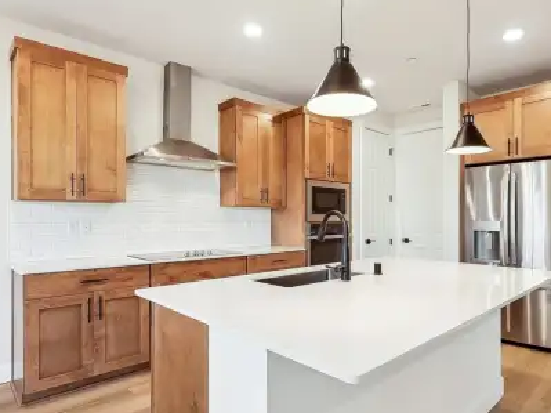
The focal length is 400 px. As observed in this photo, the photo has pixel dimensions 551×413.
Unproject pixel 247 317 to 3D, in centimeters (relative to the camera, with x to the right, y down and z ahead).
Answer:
(-8, 35, 125)

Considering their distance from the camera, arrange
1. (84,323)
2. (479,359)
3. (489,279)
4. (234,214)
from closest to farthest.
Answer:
(489,279) → (479,359) → (84,323) → (234,214)

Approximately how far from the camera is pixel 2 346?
3.02 metres

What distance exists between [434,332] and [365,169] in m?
4.12

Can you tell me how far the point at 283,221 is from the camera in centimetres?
437

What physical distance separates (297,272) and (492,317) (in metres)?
1.29

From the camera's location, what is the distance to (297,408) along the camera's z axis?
1.23 m

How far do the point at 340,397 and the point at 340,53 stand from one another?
4.48ft

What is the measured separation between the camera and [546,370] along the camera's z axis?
9.15 feet

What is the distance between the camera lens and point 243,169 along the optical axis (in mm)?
4003

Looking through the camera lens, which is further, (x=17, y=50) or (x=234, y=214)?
(x=234, y=214)

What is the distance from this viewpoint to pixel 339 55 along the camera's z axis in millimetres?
1694

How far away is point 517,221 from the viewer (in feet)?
11.0

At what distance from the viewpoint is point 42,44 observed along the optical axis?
9.57 ft

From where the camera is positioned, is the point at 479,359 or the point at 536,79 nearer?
the point at 479,359

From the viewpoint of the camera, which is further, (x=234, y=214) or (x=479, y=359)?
(x=234, y=214)

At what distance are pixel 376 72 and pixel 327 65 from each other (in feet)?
1.65

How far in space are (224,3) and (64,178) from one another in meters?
1.65

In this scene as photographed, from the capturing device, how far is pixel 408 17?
9.03ft

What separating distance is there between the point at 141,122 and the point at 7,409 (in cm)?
231

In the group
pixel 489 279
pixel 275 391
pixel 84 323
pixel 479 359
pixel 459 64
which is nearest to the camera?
pixel 275 391

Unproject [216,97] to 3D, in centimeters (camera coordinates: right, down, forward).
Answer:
(-57, -110, 415)

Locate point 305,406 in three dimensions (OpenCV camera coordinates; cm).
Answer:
(10, 64, 125)
